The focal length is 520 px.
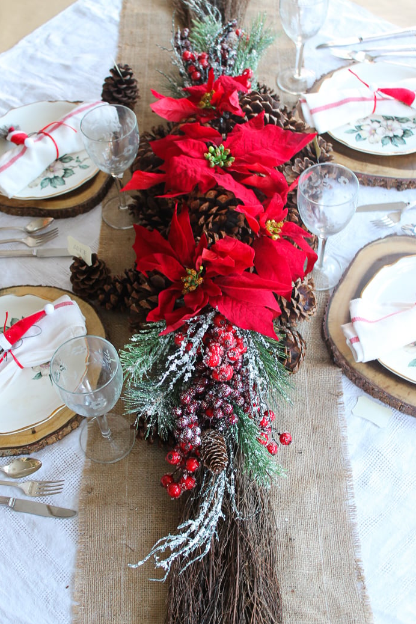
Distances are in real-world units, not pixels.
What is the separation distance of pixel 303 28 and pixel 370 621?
1.05 meters

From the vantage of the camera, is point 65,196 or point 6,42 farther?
point 6,42

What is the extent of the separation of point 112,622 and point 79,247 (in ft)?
1.79

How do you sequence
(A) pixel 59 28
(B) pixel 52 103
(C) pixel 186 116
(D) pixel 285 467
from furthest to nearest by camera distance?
1. (A) pixel 59 28
2. (B) pixel 52 103
3. (C) pixel 186 116
4. (D) pixel 285 467

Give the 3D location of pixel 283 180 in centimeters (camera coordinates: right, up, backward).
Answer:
(11, 20, -78)

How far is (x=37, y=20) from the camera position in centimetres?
146

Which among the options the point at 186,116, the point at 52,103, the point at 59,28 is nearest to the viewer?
the point at 186,116

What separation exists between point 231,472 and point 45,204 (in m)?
0.64

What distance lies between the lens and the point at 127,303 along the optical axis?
31.6 inches

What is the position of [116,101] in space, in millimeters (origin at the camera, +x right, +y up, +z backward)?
(-202, 467, -1145)

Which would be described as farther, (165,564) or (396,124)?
(396,124)

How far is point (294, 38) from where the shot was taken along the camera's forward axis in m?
1.10

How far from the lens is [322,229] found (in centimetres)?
78

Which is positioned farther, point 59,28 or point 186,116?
point 59,28

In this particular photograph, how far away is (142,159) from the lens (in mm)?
922

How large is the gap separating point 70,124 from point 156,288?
1.65 ft

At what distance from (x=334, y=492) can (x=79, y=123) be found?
33.2 inches

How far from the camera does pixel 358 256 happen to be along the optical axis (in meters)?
0.87

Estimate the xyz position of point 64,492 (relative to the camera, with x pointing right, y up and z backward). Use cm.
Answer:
(-19, -24, -69)

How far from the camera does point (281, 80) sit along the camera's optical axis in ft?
4.01

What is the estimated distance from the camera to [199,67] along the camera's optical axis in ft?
3.44

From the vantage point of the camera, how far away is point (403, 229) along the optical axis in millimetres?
915

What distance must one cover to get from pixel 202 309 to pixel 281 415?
0.64 feet
